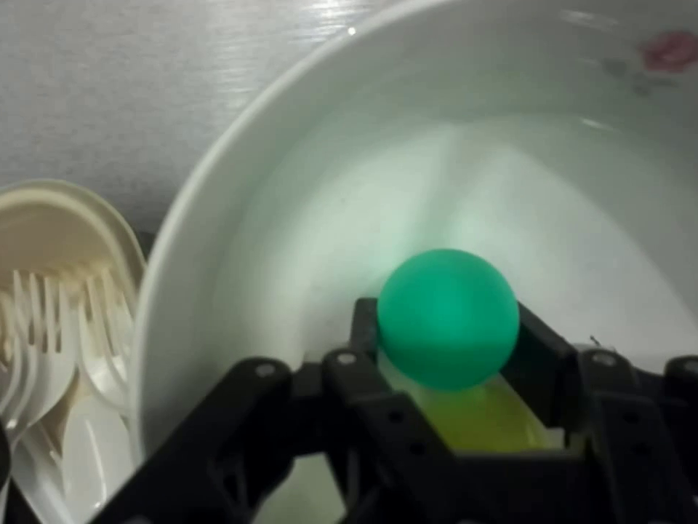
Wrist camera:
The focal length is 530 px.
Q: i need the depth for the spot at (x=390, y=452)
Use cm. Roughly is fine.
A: 9 cm
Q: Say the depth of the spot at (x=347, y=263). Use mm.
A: 165 mm
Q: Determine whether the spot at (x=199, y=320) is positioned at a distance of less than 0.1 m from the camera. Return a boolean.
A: False
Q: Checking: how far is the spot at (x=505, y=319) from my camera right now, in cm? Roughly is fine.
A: 14 cm
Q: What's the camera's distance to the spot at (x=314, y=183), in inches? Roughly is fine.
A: 6 in
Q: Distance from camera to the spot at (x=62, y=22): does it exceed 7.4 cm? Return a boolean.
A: True
